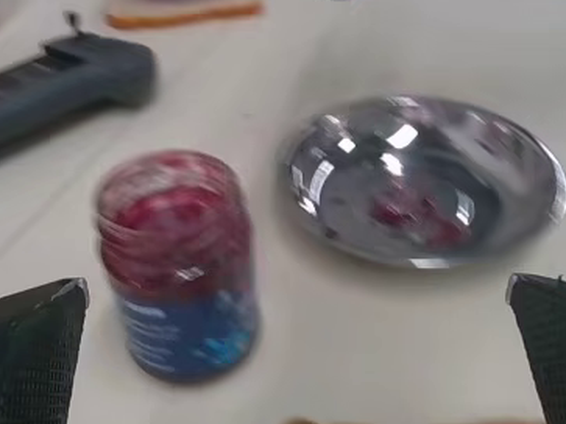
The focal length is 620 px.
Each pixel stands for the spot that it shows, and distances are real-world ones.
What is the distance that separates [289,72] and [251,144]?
0.101 m

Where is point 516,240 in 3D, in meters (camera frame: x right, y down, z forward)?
(0.106, 0.014, 0.285)

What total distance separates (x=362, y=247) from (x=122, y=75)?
21.5 centimetres

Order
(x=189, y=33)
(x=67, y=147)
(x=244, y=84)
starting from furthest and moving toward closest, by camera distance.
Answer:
(x=189, y=33) > (x=244, y=84) > (x=67, y=147)

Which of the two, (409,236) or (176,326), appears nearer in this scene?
(176,326)

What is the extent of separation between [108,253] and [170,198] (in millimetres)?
29

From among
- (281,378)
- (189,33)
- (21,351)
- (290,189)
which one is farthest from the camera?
(189,33)

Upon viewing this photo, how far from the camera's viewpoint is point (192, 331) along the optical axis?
0.744ft

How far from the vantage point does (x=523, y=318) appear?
99 millimetres

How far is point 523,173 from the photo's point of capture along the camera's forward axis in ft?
1.074

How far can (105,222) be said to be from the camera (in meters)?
0.203

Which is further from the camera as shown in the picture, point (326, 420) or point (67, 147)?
point (67, 147)

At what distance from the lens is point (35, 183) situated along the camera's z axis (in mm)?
368

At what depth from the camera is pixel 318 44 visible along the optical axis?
50.4 centimetres

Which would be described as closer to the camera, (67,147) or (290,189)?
(290,189)

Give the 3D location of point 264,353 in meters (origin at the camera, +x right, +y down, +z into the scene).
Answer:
(-0.008, 0.060, 0.260)

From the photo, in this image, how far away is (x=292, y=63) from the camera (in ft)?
1.577

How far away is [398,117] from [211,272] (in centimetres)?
19.3

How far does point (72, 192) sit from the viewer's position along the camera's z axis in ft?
1.177

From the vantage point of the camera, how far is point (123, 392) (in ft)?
0.808

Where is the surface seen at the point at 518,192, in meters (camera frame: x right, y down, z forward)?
(0.120, -0.010, 0.322)

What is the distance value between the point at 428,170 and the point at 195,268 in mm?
182

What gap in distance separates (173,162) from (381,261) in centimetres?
10.7
